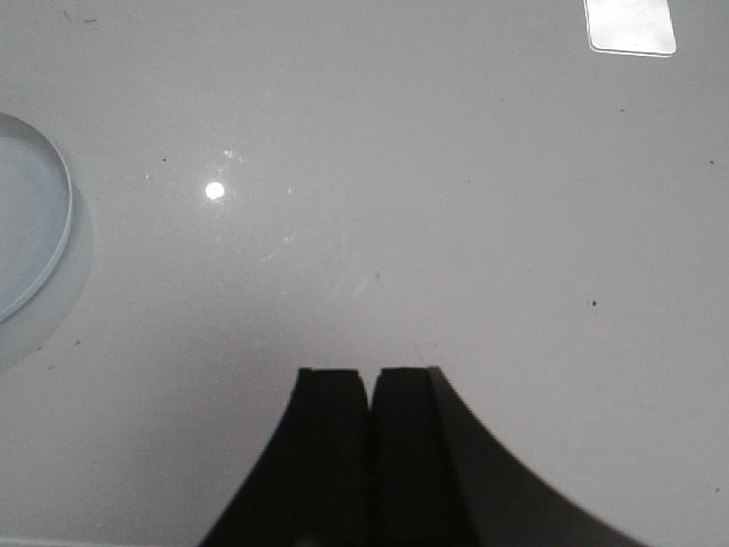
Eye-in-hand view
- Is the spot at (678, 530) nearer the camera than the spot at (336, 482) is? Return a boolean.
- false
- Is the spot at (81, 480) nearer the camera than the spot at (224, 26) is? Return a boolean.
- true
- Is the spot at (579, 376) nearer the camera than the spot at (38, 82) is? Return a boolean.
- true
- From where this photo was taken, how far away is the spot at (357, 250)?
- Approximately 40.0 centimetres.
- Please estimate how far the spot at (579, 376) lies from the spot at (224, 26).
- Approximately 39.4 centimetres.
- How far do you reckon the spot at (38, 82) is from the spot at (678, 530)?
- It comes to 54.9 centimetres.
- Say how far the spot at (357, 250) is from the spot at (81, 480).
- I get 22.2 centimetres.
